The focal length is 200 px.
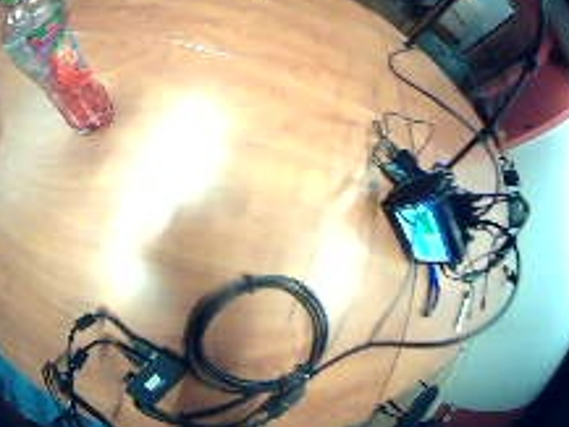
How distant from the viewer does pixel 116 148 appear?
0.170m

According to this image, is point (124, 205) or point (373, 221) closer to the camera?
point (124, 205)

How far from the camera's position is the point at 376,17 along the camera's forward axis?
48.7cm

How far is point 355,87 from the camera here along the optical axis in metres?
0.327

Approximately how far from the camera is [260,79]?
0.253m

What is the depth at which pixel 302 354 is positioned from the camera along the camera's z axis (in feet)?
0.715

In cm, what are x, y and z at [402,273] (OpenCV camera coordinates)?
(19.5, 10.4, 30.3)

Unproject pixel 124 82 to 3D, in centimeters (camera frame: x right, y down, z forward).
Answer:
(-21.7, -17.5, 17.5)

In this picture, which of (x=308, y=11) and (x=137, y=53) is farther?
(x=308, y=11)

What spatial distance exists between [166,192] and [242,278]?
0.409 feet

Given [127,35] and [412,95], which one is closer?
[127,35]

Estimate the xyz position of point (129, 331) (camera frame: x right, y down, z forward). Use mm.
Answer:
(-148, 129, 148)

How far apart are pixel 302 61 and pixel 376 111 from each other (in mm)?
168

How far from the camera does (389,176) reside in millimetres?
313

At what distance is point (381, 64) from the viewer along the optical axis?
390mm

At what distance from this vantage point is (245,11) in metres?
0.265

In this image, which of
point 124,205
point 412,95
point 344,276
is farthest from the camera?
point 412,95

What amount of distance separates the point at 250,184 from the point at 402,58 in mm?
645

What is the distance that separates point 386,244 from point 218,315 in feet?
0.828

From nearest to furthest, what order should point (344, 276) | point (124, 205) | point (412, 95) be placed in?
point (124, 205) → point (344, 276) → point (412, 95)

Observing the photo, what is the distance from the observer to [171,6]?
8.27 inches

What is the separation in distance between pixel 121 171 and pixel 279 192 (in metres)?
0.187

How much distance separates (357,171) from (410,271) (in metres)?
0.196
